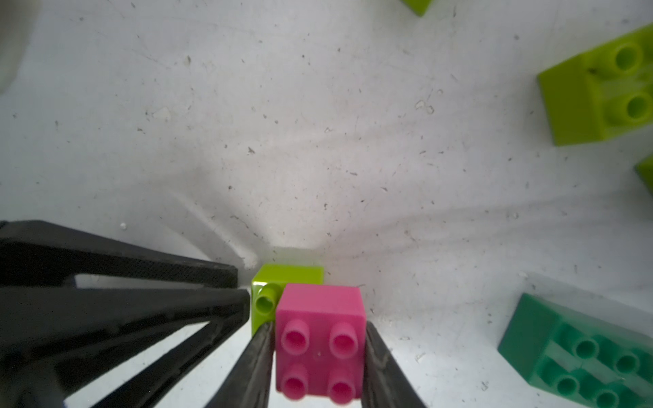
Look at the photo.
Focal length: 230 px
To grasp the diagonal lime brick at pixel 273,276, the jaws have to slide left.
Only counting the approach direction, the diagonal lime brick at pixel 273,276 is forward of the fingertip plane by 0.013 m.
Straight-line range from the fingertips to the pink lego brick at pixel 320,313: 0.023 m.
